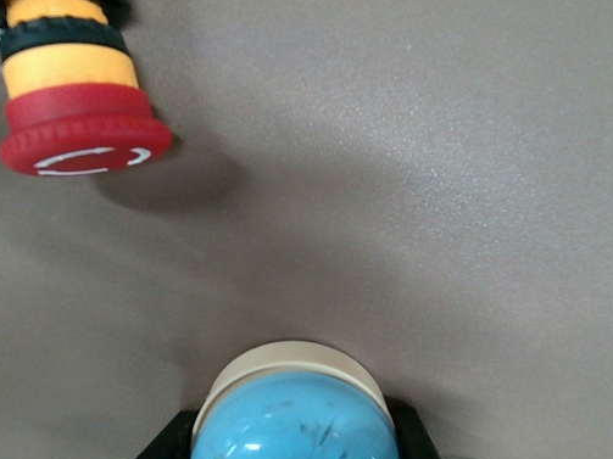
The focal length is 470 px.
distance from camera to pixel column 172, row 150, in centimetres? Roughly 13.7 centimetres
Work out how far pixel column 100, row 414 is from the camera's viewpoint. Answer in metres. Roughly 0.146 metres
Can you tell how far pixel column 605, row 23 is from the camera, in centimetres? Roughly 13.1 centimetres
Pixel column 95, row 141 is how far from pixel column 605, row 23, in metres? Roughly 0.138 metres
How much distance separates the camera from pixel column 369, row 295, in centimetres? Roughly 14.0 centimetres
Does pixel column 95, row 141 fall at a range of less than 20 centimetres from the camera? Yes
